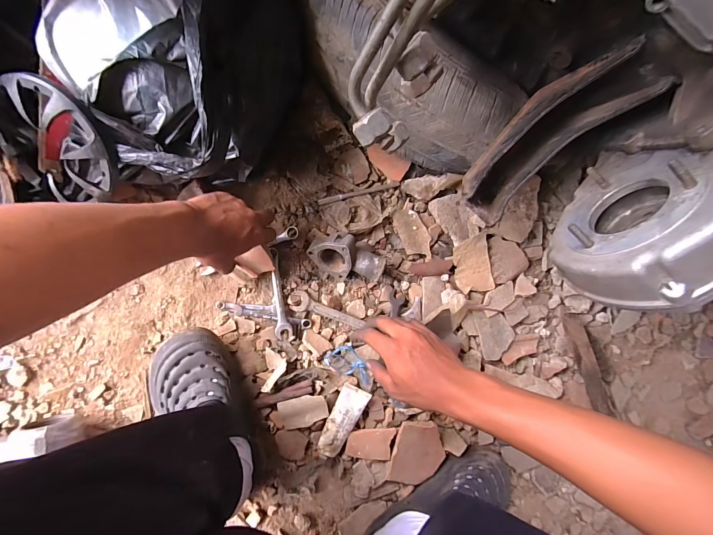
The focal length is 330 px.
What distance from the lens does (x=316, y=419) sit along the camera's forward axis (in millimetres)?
522

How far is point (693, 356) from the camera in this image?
616 mm

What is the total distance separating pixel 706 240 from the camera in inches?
9.69

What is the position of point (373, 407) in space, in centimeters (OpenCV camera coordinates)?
(2.7, 22.7, 53.7)

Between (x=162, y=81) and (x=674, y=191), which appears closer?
(x=674, y=191)

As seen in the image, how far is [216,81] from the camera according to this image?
366 millimetres

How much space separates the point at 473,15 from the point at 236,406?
1.947 ft

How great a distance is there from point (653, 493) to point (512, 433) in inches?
3.94

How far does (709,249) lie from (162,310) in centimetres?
62.2

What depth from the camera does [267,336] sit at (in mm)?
527

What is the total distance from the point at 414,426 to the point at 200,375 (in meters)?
0.325

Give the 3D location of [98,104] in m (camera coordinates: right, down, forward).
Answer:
(-0.290, -0.183, 0.373)

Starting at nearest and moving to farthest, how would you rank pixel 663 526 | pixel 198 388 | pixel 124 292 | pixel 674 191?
1. pixel 663 526
2. pixel 674 191
3. pixel 198 388
4. pixel 124 292

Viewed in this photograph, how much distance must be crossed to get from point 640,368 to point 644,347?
0.039 meters

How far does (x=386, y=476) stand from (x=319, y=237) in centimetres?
39.5

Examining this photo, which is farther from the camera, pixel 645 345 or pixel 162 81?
pixel 645 345

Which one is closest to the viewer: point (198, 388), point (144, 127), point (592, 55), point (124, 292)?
point (592, 55)

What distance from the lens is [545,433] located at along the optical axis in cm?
29.8

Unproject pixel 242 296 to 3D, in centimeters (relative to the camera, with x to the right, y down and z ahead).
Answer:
(-18.0, 4.7, 52.5)

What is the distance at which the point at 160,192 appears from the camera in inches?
20.69

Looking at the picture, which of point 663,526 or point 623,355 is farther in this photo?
point 623,355

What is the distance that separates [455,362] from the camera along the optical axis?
383 millimetres

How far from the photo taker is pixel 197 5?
32.2 centimetres
